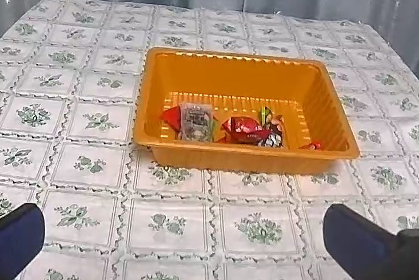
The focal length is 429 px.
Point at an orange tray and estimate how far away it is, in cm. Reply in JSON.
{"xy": [229, 68], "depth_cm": 64.5}
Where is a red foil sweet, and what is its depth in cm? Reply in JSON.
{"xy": [244, 129], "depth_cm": 54.9}
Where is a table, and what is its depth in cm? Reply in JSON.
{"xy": [80, 216], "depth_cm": 45.4}
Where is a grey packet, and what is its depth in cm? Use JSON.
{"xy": [195, 121], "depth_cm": 55.0}
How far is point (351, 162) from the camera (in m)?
0.57
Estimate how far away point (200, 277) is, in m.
0.40
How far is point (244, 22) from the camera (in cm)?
92.8
